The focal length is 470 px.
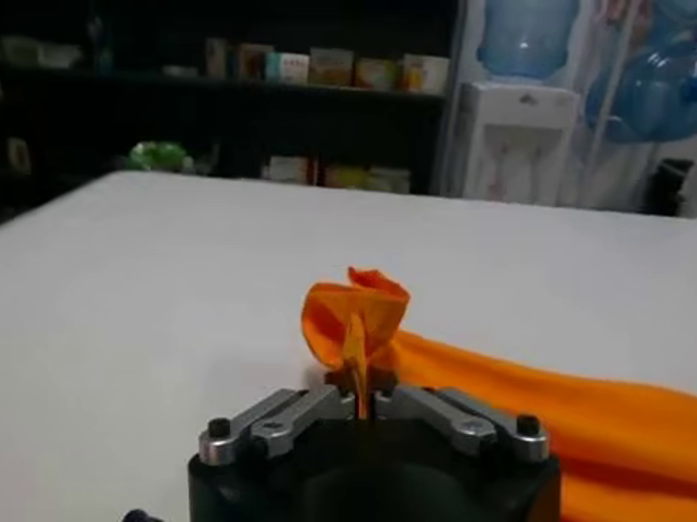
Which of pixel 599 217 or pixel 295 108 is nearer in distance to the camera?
pixel 599 217

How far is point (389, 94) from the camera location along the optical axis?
1463 mm

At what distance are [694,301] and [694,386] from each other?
13.8 centimetres

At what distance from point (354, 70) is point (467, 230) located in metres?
1.266

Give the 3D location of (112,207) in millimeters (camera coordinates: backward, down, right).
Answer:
(-519, -60, -267)

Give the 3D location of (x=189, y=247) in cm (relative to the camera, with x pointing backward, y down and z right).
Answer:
(-43.8, -1.3, -15.1)

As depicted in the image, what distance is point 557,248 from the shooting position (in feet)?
1.609

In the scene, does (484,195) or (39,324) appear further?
(484,195)

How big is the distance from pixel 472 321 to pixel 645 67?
1.423 m

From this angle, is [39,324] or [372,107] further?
[372,107]

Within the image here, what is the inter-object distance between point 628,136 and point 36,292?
161.7 cm

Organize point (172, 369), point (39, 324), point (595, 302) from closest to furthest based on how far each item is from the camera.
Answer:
point (172, 369) < point (39, 324) < point (595, 302)

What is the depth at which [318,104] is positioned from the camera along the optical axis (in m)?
1.724

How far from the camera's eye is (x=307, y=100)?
1720 mm

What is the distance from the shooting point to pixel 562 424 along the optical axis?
0.255 metres

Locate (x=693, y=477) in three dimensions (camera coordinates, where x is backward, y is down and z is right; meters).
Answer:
(-0.219, 0.101, 0.161)

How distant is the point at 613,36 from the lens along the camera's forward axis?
1.417 metres

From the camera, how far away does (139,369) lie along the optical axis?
27.6 cm

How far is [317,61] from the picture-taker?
1.593 metres

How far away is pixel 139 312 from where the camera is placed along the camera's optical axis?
333 millimetres

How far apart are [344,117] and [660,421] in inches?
63.92

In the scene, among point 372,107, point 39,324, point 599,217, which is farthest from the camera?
point 372,107

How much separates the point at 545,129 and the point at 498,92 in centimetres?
18.5
